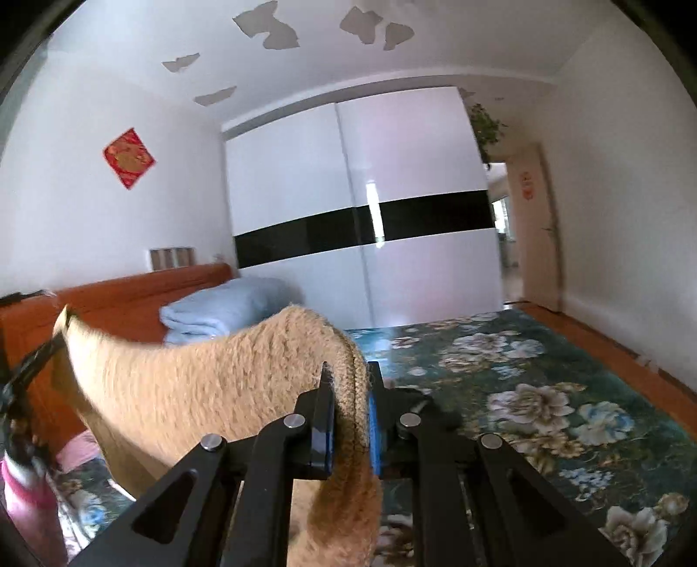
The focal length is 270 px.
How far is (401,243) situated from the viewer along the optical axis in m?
1.879

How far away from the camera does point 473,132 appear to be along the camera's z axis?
5.272ft

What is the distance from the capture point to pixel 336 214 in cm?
193.4

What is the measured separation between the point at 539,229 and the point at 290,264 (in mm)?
2635

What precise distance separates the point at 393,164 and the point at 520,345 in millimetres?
1495

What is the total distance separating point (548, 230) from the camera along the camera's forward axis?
2.200 m

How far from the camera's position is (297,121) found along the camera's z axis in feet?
6.095

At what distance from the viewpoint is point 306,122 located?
1844mm

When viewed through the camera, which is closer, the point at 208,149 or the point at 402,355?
the point at 402,355

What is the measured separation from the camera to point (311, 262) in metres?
2.037

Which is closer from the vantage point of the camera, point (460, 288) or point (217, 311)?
point (217, 311)

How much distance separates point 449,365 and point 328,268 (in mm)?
1251

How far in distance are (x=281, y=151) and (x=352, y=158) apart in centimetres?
60.6

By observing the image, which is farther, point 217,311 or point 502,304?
point 502,304

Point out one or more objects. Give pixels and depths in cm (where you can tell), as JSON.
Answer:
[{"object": "sweater", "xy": [209, 384]}, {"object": "pink sleeve", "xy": [26, 501]}, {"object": "teal flowered cover", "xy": [544, 392], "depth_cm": 63.8}, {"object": "orange headboard", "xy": [130, 297], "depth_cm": 99.8}, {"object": "black band", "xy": [361, 227]}]

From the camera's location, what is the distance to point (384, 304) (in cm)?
197.1

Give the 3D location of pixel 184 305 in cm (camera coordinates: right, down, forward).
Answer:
(-80.2, 2.1, 116.5)

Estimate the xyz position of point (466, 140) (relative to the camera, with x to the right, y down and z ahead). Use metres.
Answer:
(0.907, -1.217, 1.634)
